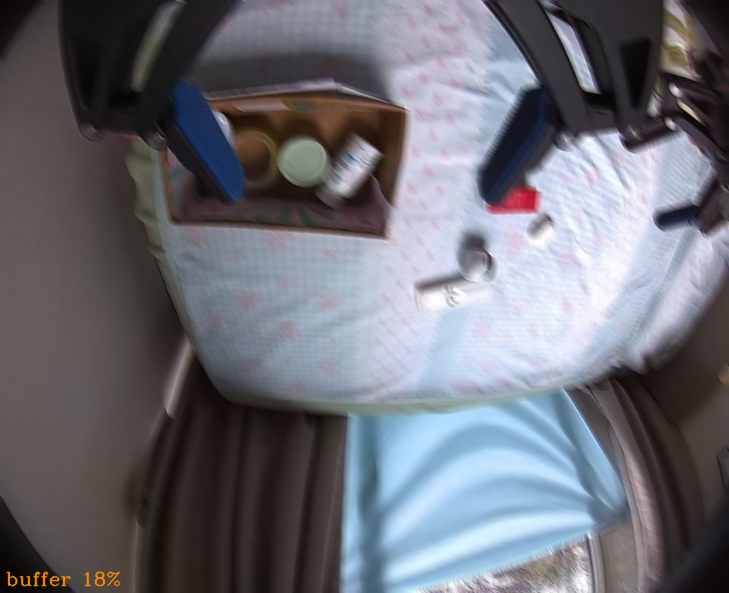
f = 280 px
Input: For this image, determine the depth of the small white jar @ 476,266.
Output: 0.455 m
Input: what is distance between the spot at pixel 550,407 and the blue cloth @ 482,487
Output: 0.514 m
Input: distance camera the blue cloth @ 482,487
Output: 0.732 m
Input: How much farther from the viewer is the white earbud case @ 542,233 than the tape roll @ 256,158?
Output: 0.077 m
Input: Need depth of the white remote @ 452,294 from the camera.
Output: 0.524 m
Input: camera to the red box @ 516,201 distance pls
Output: 0.399 m
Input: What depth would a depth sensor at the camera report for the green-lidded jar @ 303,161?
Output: 0.351 m
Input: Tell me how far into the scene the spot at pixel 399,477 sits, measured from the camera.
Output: 0.791 m
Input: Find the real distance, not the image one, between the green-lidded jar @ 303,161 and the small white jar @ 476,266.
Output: 0.327 m
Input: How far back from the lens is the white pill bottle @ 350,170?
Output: 0.353 m
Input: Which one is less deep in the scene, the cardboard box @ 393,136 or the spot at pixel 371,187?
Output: The cardboard box @ 393,136
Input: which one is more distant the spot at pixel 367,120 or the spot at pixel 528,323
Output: The spot at pixel 528,323
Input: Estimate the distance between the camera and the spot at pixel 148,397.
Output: 0.557 m
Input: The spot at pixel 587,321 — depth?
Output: 0.618 m
